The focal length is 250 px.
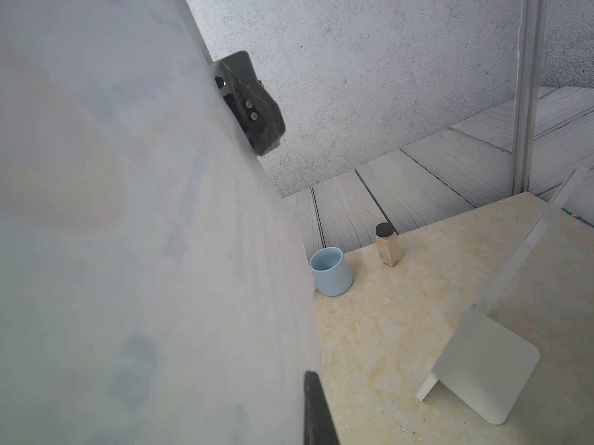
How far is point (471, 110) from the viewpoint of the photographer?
0.644 m

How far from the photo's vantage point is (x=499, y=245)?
53.7 centimetres

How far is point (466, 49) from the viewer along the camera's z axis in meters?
0.584

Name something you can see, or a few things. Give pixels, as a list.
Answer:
- clear rack (489, 347)

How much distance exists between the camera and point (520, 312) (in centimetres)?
42.3

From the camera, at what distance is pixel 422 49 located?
58.6 cm

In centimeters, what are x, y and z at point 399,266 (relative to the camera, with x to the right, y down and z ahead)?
(25.9, 10.6, 61.4)

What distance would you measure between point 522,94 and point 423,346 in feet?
1.965

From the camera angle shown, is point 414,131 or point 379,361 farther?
point 414,131

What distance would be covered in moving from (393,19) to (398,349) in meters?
0.648

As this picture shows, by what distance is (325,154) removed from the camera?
691 mm

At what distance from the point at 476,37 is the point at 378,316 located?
2.067ft

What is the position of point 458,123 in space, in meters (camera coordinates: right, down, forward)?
(0.425, -0.241, 0.651)

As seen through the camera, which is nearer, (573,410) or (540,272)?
(573,410)

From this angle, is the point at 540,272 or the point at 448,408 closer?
the point at 448,408

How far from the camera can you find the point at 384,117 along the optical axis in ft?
2.144

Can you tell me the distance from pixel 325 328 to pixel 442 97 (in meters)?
0.609

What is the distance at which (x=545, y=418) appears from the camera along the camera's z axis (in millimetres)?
311
